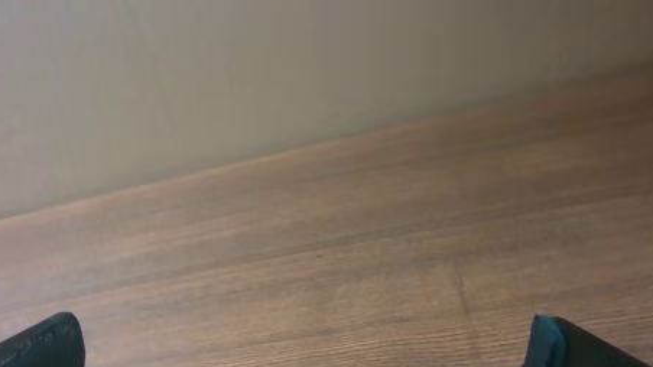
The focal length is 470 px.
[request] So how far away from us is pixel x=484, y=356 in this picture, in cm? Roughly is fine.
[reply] The range from the camera to pixel x=484, y=356 is 29cm.
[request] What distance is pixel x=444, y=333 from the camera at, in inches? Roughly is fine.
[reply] Relative to the camera, pixel x=444, y=333 sits at a depth of 12in.
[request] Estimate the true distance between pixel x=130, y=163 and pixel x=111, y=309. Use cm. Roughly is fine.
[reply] Pixel x=130, y=163 and pixel x=111, y=309 sit about 28cm from each other.
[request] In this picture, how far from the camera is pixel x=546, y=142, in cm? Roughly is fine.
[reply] Relative to the camera, pixel x=546, y=142 sits at a depth of 49cm.
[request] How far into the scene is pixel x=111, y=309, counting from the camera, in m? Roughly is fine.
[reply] Looking through the camera, pixel x=111, y=309 is about 0.42m away.
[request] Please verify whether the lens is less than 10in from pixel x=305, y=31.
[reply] nope
